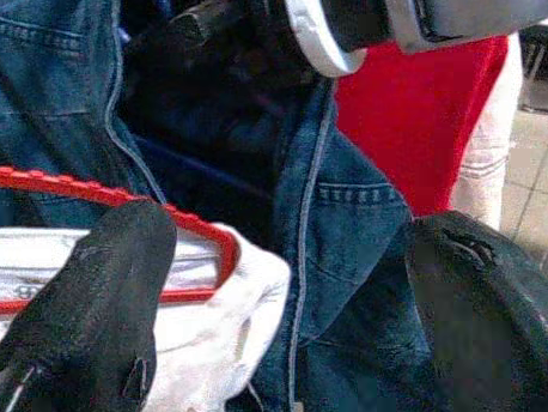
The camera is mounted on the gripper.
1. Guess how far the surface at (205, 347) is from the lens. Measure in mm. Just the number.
243
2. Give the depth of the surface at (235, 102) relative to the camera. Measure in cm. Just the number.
27
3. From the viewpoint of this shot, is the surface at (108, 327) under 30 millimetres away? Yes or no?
No
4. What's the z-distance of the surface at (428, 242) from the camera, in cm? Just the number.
9
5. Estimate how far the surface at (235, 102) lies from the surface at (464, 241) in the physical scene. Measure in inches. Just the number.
8
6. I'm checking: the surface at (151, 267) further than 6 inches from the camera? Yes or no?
No
